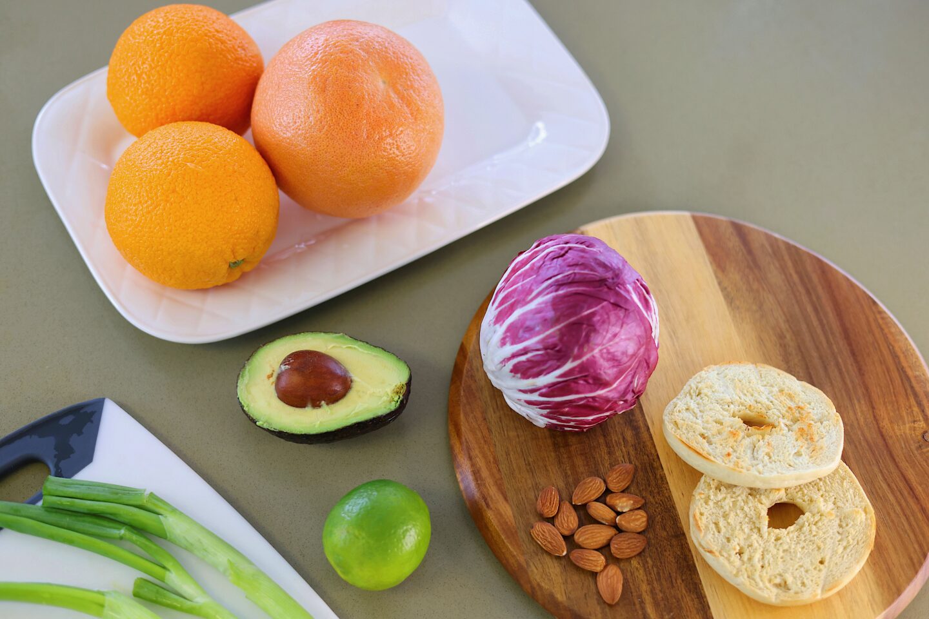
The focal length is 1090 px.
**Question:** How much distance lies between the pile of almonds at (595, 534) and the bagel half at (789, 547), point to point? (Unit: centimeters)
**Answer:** Just about 10.9 centimeters.

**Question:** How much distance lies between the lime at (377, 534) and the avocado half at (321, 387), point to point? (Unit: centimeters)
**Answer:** Just about 9.4 centimeters.

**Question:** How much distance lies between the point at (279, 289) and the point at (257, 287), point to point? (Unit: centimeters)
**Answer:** Just about 1.5 centimeters.

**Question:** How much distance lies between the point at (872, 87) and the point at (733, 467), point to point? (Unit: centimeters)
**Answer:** Just about 41.8 centimeters.

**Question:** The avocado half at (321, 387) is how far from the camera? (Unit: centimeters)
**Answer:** Around 63.0 centimeters.

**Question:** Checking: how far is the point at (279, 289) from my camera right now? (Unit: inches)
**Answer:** It's roughly 28.2 inches from the lens.

